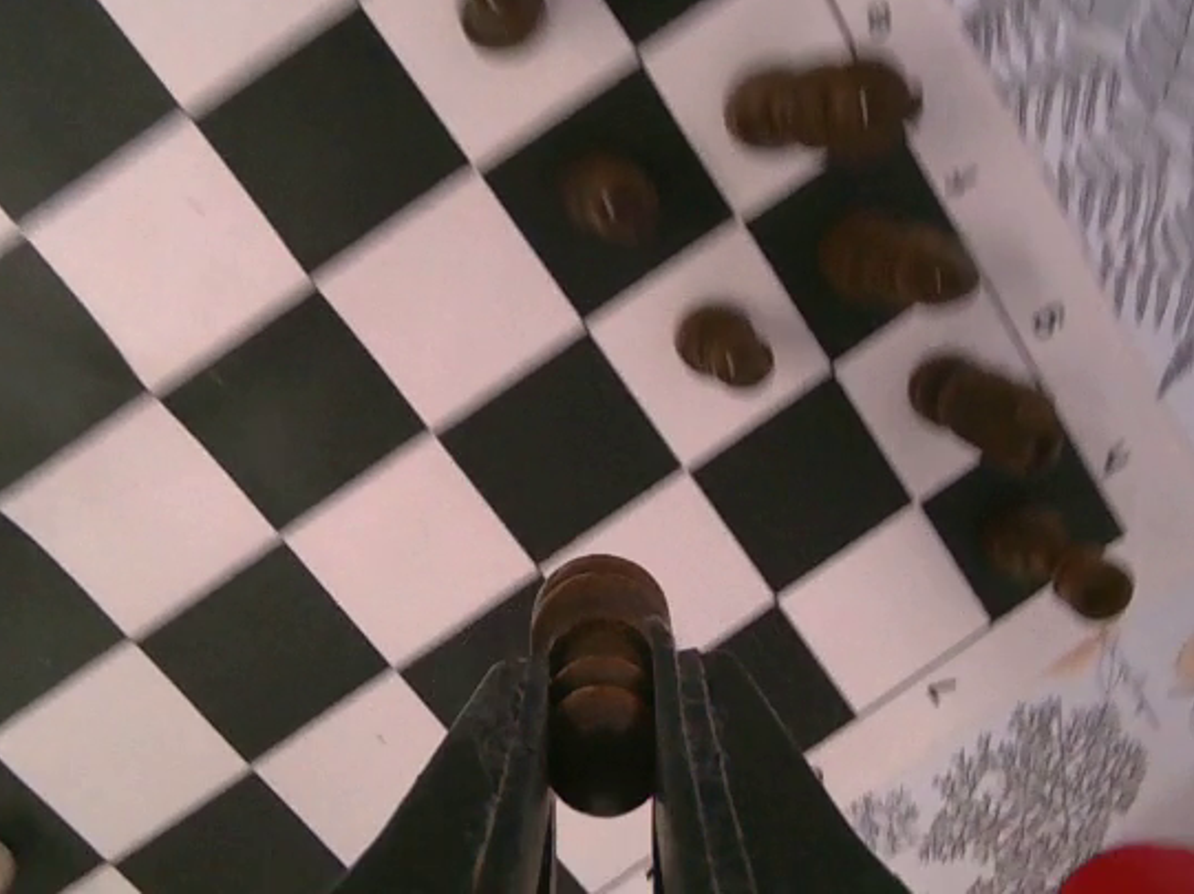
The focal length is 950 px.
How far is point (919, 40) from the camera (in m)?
0.18
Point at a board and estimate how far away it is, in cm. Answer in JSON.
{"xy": [175, 387], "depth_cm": 17.9}
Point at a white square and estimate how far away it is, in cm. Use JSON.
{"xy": [162, 243], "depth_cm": 17.3}
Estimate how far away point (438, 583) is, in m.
0.20
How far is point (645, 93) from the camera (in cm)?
17.9
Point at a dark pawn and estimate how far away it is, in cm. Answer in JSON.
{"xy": [967, 398], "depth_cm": 17.8}
